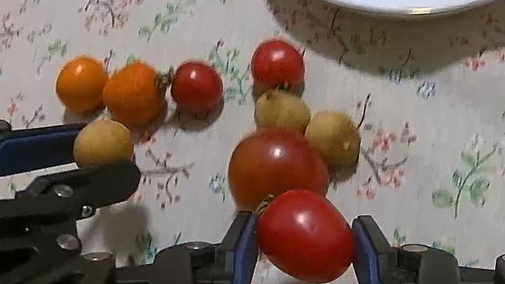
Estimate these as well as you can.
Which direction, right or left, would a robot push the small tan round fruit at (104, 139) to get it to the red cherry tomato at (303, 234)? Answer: right
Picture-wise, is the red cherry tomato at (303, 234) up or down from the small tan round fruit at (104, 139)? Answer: down
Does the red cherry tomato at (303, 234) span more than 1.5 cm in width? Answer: Yep.
